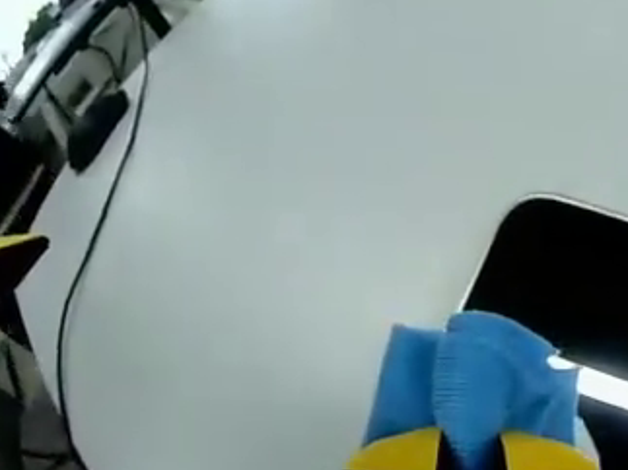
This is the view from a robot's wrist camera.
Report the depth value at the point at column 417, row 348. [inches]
4.7 in

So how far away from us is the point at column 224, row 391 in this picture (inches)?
7.1 in

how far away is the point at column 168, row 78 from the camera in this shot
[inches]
16.0 in

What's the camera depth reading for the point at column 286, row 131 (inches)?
9.7 in

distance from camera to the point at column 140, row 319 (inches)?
9.3 in

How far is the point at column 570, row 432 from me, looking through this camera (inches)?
3.7 in

